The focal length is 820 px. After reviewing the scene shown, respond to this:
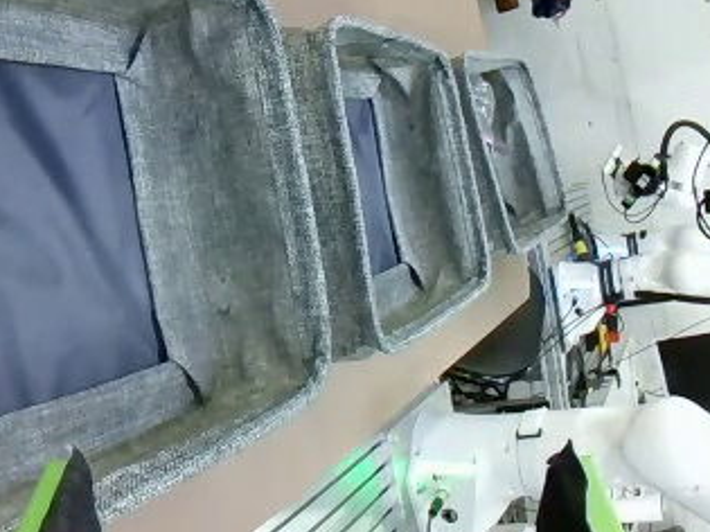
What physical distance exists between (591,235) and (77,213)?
233.7cm

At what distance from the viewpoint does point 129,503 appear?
28.4 cm

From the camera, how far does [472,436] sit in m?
1.048

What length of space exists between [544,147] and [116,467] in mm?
862

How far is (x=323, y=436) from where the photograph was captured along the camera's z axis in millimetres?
594

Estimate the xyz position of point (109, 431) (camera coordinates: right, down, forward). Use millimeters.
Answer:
(-117, 80, 376)

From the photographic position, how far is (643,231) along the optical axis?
91.00 inches

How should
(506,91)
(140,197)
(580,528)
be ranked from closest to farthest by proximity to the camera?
(580,528) < (140,197) < (506,91)

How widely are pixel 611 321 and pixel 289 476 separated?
2096 mm

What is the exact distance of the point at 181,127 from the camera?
0.445 metres

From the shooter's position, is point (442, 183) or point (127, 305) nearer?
point (127, 305)

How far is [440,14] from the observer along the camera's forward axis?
3.287 feet

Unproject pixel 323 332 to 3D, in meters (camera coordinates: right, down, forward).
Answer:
(-0.016, 0.035, 0.427)

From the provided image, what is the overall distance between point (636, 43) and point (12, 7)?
3551 millimetres

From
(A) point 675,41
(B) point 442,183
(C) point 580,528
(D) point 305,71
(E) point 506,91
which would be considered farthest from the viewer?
(A) point 675,41

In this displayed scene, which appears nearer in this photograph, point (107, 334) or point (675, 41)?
point (107, 334)

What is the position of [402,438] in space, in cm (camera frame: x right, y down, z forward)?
(6.4, 22.5, 105.4)

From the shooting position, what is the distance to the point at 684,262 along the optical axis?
2.089 m

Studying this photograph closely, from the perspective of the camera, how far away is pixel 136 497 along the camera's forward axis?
287mm

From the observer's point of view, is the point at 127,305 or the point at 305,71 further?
the point at 305,71

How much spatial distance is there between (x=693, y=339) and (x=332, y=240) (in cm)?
263.1

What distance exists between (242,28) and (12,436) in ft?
0.784

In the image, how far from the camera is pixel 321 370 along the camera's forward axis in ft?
1.377
